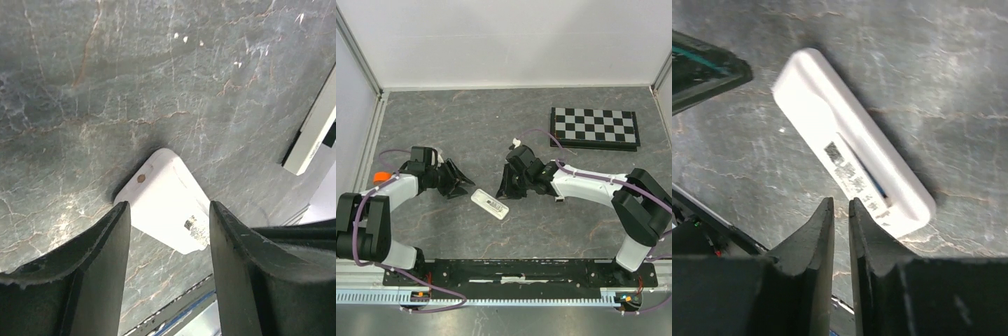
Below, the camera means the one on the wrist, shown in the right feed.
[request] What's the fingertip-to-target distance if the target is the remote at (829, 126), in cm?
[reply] My estimate: 5.5 centimetres.
